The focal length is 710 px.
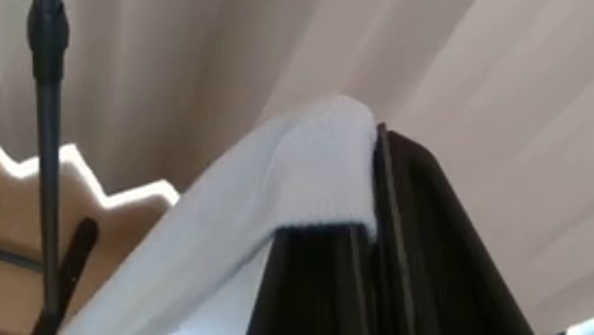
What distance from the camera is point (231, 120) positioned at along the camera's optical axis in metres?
1.134

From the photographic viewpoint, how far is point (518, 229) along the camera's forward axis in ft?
3.864

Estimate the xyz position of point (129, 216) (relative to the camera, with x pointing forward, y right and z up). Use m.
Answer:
(1.404, -0.331, -0.099)

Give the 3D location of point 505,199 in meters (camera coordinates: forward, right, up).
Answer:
(1.112, 0.332, -0.051)

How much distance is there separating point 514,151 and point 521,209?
0.163m

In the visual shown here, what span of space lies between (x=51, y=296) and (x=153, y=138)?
317 millimetres

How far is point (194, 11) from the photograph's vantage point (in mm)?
957

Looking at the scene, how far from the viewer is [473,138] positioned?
100.1 centimetres

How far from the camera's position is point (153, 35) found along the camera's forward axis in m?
0.977

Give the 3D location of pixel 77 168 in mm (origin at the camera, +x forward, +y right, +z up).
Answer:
(1418, -438, -4)

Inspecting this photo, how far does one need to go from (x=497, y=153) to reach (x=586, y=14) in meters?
0.289

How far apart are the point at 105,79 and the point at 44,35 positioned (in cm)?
50.4

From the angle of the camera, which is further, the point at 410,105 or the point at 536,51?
the point at 410,105

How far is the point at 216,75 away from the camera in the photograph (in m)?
1.070

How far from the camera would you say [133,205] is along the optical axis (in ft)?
4.659

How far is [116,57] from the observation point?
3.322 ft

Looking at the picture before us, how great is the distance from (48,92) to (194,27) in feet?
1.178

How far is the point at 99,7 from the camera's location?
0.953 metres

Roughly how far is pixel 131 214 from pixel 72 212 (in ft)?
0.366
